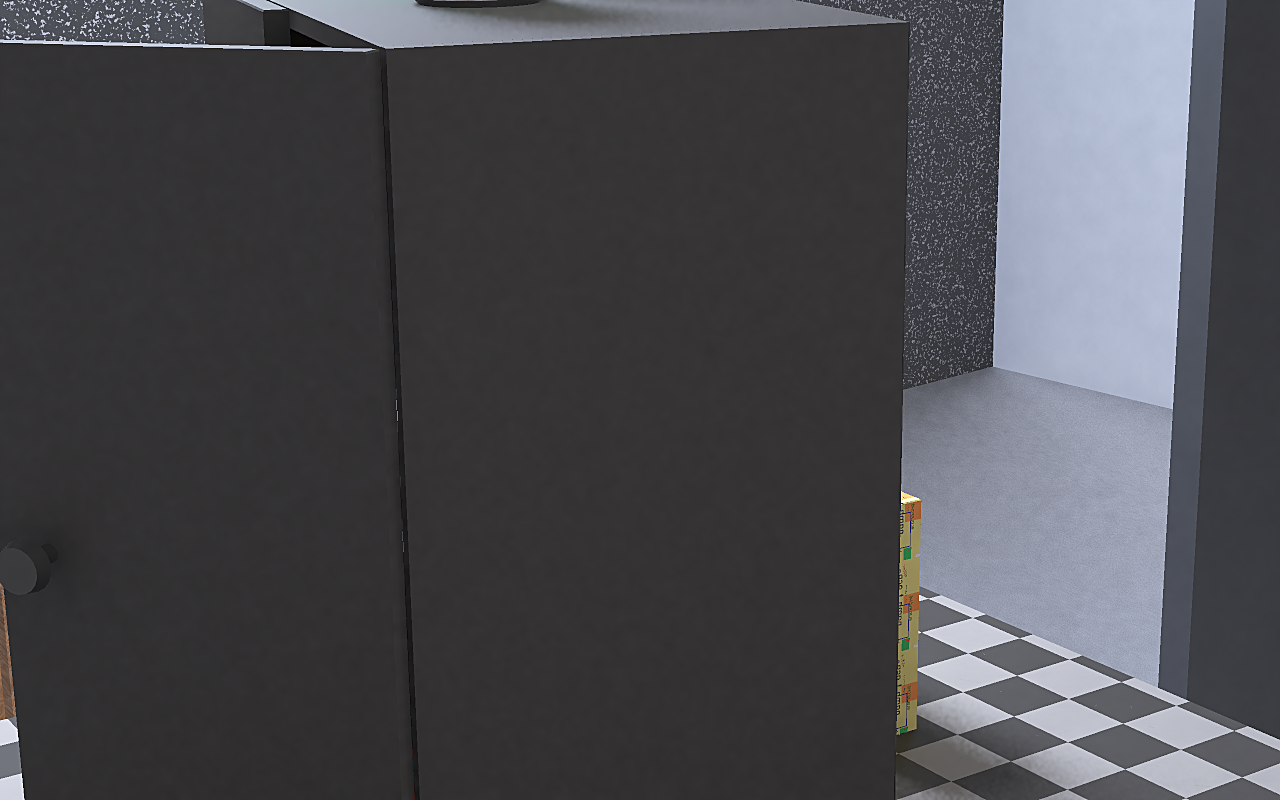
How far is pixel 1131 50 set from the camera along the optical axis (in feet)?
14.58

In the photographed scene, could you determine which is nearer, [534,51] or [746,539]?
[534,51]

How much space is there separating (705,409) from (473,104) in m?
0.19

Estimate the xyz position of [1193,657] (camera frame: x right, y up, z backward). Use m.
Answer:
(0.639, -0.297, -2.485)

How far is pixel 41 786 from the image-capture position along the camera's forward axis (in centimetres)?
110.4

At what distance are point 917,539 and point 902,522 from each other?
0.02 meters

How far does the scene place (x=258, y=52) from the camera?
955 mm

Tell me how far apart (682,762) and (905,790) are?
1.043 feet

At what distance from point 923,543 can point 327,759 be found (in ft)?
9.07

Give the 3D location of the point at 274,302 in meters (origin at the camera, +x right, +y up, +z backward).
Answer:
(-0.167, 0.045, -0.985)

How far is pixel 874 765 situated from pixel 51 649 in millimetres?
426

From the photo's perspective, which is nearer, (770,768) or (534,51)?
(534,51)

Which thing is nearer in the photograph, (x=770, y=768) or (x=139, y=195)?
(x=139, y=195)

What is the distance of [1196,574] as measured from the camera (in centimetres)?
245.6

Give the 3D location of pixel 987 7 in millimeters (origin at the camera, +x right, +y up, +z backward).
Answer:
(750, 847, -4646)

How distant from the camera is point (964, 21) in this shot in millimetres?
4607

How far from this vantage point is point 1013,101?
470.7cm

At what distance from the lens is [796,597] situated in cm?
108.5

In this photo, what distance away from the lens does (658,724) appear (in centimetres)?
107.6

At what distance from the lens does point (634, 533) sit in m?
1.04

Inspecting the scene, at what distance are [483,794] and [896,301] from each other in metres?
0.32
